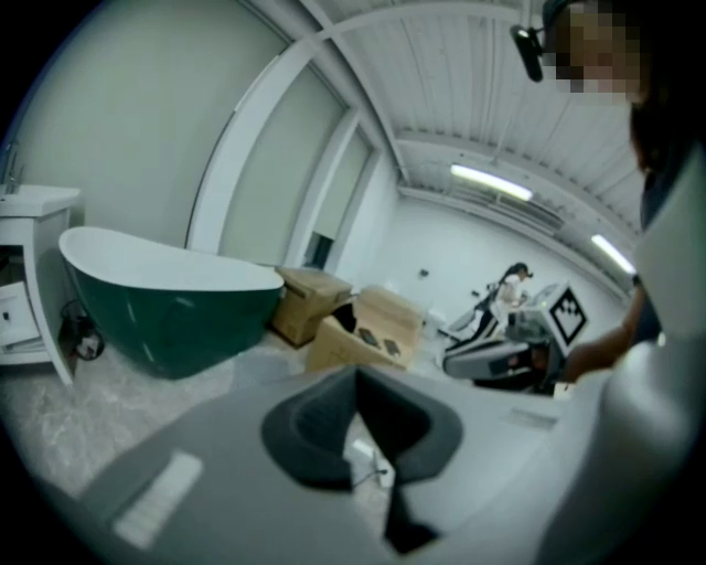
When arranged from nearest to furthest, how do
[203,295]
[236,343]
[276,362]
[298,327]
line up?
1. [203,295]
2. [236,343]
3. [276,362]
4. [298,327]

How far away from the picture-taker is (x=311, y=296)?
3.679 feet

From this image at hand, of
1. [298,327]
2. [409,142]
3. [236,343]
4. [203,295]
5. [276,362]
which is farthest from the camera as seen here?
[409,142]

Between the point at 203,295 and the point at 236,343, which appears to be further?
the point at 236,343

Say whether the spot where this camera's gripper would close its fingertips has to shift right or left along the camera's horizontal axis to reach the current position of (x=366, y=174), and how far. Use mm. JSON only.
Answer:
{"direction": "right", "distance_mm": 168}

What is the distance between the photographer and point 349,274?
111.75 inches

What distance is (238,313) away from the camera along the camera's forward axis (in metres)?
0.771

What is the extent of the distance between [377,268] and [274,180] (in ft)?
8.890

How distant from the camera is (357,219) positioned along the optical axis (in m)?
2.405

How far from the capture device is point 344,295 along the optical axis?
63.21 inches

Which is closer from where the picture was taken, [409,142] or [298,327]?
[298,327]

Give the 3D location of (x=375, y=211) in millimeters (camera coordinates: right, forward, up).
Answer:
(355, 2753, 1237)

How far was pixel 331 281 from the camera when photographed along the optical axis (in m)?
1.586

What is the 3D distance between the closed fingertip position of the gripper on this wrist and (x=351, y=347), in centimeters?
82.2

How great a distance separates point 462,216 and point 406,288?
1887mm

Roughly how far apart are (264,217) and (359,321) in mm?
1246

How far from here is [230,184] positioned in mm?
906

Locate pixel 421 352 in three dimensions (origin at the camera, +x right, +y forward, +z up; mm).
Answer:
(930, 2129, -982)

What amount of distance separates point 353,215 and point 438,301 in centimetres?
229.9

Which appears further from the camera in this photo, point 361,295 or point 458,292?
point 458,292

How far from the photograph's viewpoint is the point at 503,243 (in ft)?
8.446

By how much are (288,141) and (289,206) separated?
630 millimetres

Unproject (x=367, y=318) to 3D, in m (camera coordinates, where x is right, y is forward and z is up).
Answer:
(0.092, 1.184, -0.262)

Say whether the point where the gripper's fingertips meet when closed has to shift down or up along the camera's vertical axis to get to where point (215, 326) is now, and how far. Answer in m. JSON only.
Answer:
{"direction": "down", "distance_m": 0.158}

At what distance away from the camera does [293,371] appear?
3.323 feet

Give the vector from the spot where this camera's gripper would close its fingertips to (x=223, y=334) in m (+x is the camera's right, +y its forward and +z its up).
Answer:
(-0.704, 0.614, -0.225)

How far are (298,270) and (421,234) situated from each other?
9.006 feet
